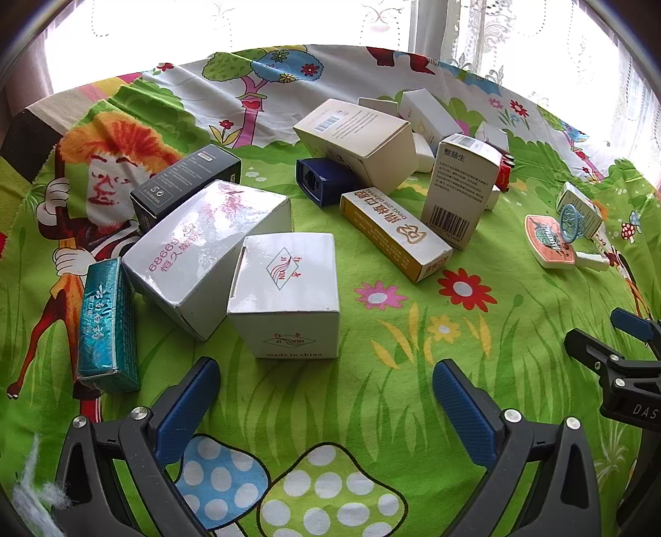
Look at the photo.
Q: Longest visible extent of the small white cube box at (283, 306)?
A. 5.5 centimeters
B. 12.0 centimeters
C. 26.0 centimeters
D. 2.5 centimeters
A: A
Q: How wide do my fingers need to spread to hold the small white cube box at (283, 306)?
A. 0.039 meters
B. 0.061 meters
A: A
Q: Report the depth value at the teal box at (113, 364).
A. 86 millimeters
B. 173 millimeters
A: A
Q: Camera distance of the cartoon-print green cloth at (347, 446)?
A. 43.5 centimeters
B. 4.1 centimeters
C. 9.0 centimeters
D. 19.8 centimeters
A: C
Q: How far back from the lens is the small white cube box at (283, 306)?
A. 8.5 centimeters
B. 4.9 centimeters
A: A
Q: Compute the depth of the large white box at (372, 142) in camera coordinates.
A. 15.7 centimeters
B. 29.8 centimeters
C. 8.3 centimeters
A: A
